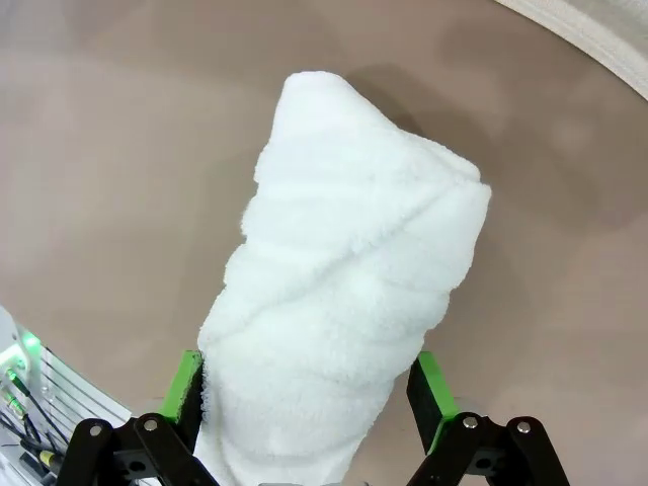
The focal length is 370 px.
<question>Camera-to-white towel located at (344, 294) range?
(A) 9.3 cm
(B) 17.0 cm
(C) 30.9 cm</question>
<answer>A</answer>
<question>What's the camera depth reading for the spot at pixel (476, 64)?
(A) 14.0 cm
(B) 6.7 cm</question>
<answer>A</answer>
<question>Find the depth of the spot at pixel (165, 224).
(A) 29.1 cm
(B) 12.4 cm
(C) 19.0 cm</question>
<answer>C</answer>
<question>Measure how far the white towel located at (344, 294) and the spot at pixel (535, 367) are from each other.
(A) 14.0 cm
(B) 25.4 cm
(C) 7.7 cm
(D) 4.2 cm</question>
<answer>A</answer>
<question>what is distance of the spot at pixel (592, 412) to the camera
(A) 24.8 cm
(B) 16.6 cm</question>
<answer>B</answer>
